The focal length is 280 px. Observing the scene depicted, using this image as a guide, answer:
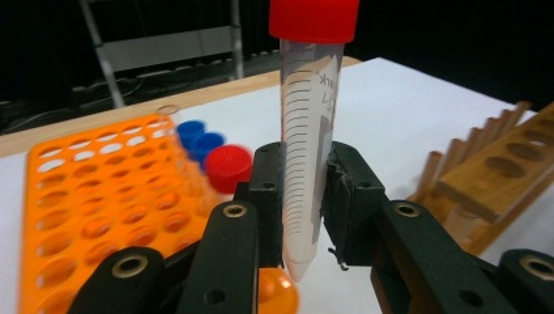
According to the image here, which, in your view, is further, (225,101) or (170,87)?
(170,87)

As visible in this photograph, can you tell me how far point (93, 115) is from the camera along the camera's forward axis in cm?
42.3

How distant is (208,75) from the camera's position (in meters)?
2.05

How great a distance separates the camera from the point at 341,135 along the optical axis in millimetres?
362

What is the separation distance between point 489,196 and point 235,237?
16.0cm

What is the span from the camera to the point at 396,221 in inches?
2.59

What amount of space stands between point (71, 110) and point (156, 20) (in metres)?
0.72

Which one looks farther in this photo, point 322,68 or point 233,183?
point 233,183

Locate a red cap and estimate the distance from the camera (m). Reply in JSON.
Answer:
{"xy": [314, 21], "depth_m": 0.061}

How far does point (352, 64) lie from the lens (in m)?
0.61

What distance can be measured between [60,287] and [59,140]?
15.9 cm

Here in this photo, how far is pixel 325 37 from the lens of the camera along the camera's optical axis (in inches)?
2.40

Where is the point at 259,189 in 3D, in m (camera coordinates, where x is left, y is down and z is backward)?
(0.004, 0.008, -0.074)

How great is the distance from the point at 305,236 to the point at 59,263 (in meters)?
0.15

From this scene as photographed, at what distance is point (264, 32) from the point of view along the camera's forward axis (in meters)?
2.29

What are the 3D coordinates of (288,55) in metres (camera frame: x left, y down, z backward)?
(-0.003, -0.024, -0.067)

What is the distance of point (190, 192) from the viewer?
20.6cm

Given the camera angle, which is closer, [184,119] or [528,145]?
[528,145]
